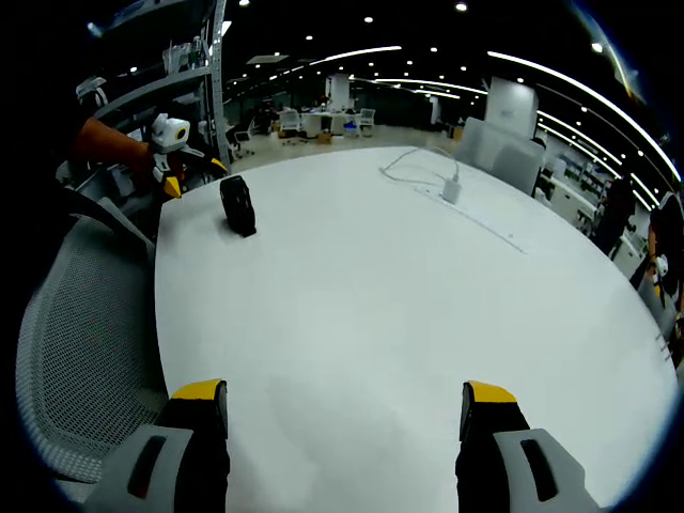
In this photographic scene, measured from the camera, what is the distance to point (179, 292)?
0.243m

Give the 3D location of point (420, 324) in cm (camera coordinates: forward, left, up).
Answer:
(22.4, -7.9, -5.4)

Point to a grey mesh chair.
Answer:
(75, 354)

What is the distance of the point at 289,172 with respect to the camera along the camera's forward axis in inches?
20.74

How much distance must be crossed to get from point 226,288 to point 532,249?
0.529 meters

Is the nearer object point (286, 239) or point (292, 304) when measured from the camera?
point (292, 304)

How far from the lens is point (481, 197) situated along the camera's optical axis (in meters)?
0.478

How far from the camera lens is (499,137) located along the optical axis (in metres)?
0.752

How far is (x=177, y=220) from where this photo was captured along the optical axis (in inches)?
15.06

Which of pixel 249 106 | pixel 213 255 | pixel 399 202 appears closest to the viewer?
pixel 213 255

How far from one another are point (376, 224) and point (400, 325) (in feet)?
0.603

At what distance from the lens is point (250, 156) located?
3067 mm

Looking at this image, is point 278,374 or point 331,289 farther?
point 331,289

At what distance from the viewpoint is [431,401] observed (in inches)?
6.47

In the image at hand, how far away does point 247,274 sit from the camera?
10.67 inches

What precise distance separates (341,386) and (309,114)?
495.9 cm

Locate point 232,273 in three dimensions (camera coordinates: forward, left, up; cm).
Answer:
(27.2, 14.8, -0.1)

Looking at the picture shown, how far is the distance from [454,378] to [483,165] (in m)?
0.993
